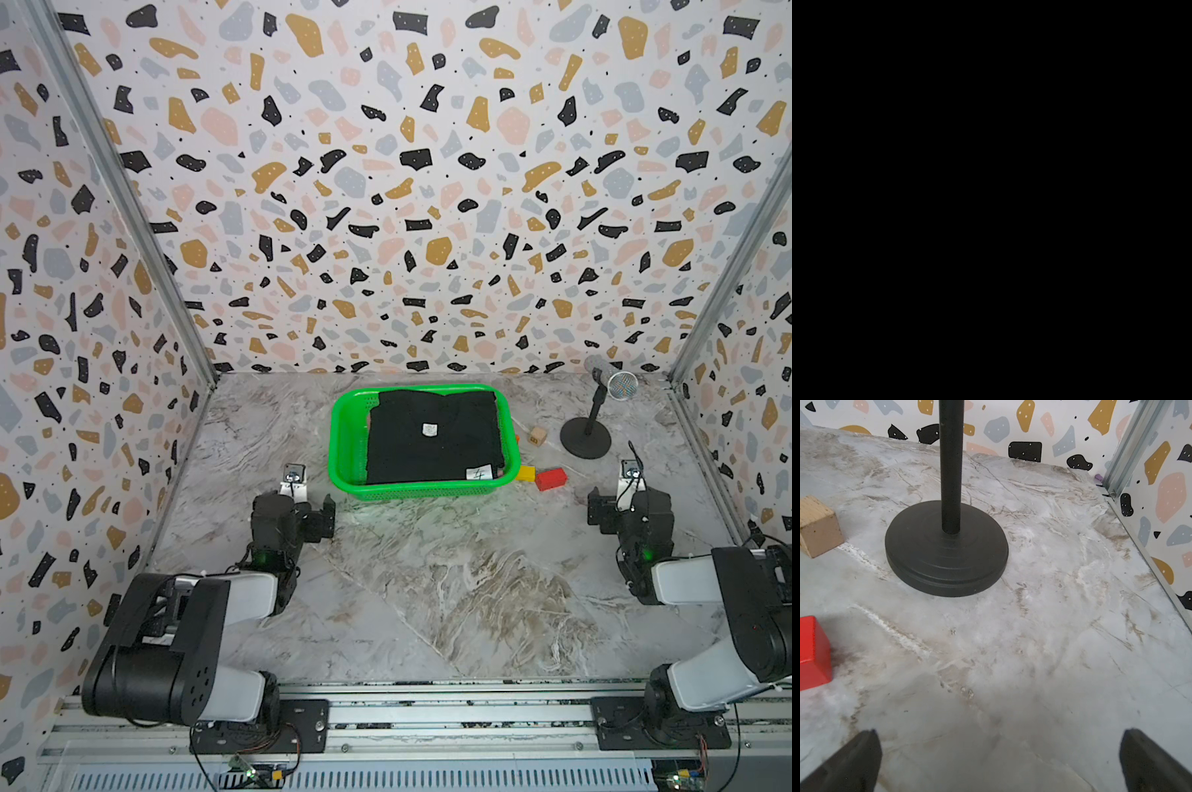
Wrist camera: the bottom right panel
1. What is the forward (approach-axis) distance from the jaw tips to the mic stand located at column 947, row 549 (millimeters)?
Approximately 145 mm
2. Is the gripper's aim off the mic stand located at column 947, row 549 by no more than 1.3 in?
Nope
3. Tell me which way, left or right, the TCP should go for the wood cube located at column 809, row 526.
Left
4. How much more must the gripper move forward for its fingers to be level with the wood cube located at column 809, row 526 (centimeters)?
Approximately 12.9 cm
